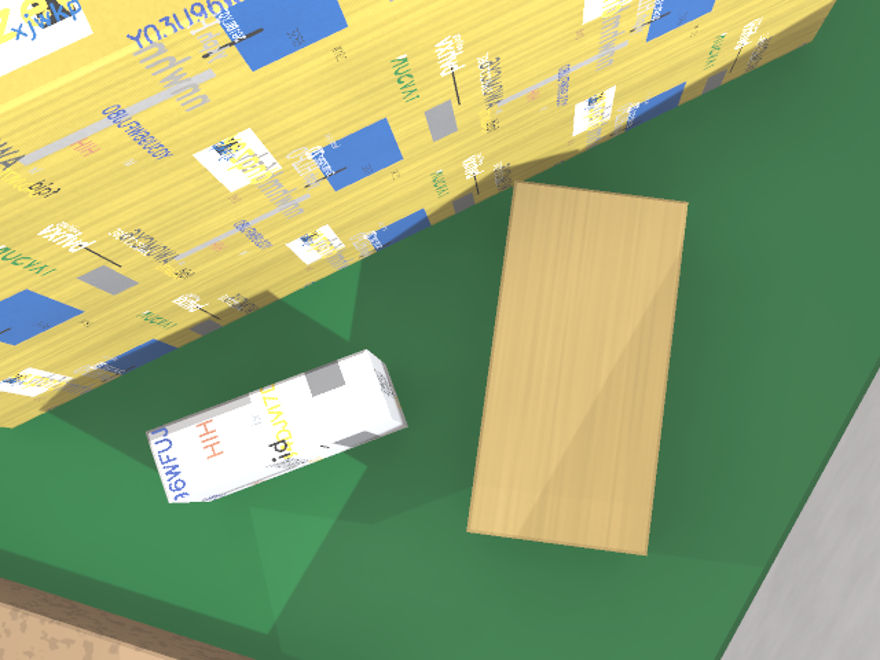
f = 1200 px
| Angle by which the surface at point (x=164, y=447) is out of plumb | 90° |
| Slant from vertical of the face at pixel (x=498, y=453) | 90° |
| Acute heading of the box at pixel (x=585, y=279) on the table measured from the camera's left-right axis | 82° |
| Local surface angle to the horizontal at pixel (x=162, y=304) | 90° |
